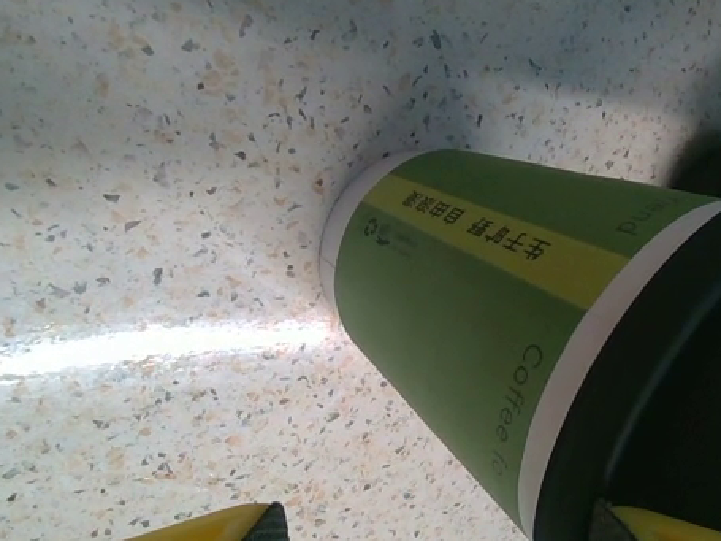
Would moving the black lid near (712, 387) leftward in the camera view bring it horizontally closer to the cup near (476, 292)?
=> Yes.
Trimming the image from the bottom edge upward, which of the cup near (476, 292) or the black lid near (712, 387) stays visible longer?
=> The cup.
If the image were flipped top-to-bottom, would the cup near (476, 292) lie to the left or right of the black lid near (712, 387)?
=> Left.
